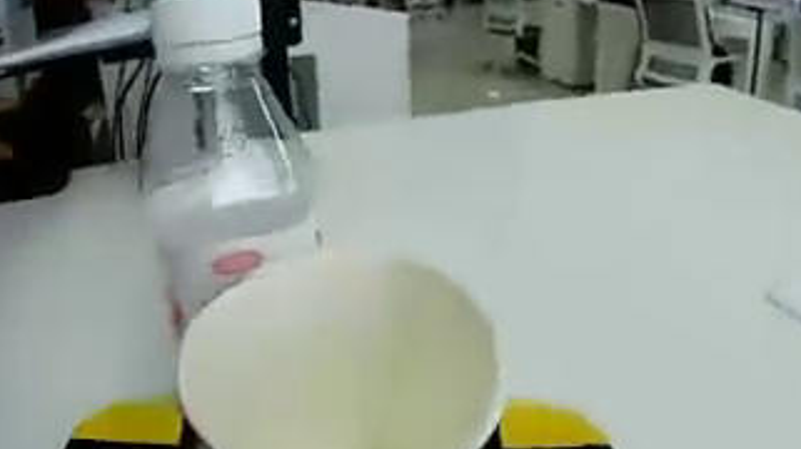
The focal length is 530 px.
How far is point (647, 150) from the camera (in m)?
0.495
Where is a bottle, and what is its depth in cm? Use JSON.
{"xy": [225, 170], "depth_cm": 14.4}
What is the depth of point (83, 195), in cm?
46.5
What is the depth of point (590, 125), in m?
0.584
